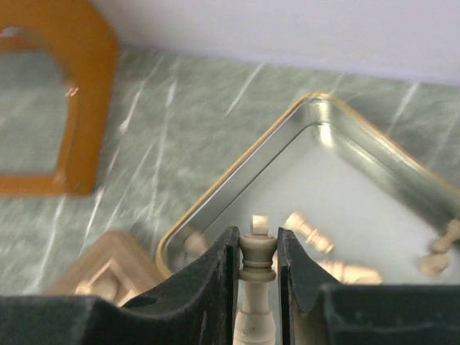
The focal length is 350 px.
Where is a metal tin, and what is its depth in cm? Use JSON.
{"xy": [321, 168], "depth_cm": 31.2}
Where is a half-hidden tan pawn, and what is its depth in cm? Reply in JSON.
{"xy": [297, 218], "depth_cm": 29.2}
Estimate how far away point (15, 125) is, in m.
0.38
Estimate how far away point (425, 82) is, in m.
0.32
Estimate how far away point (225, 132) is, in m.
0.34
